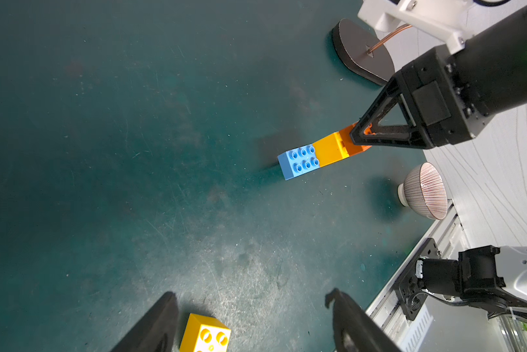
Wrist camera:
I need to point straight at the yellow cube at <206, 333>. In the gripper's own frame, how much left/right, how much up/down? left: 4.2 cm, down: 10.7 cm
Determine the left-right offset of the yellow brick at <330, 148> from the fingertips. right: 9.3 cm
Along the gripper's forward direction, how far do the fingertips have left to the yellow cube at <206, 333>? 5.2 cm
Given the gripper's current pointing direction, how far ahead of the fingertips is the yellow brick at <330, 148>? 19.6 cm
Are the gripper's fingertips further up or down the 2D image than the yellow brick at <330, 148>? down
